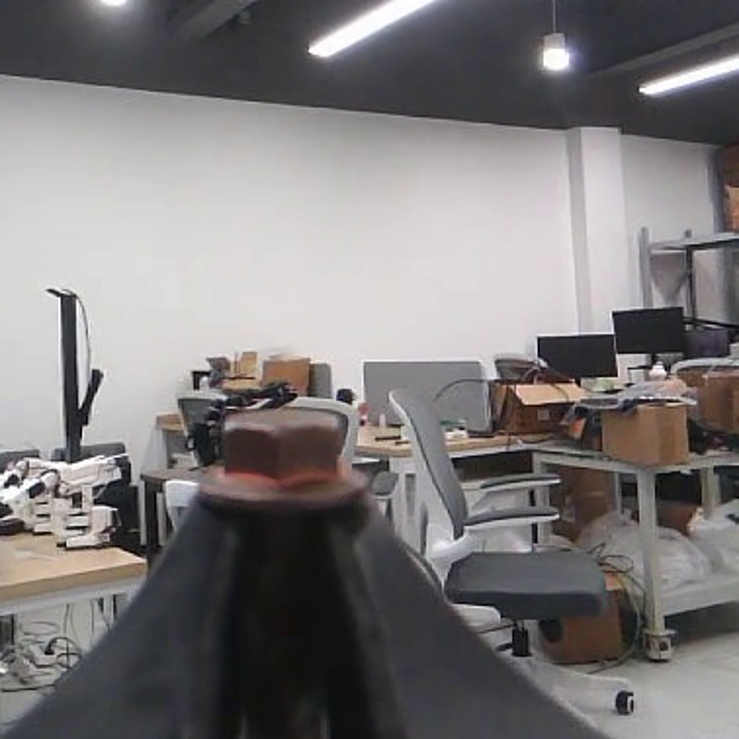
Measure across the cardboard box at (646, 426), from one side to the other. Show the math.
True span ~ 20.6 cm
Opposite edges: (646, 405), (646, 464)
Apparent span = 464 - 405 = 59 px
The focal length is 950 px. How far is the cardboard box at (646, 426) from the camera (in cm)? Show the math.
Depth = focal length * true span / apparent span = 950 * 20.6 / 59 = 331.7 cm
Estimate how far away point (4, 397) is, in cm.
478.5
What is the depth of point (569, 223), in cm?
669.7
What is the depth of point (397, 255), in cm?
603.3
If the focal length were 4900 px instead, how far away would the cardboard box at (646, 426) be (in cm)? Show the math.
Depth = focal length * true span / apparent span = 4900 * 20.6 / 59 = 1710.8 cm
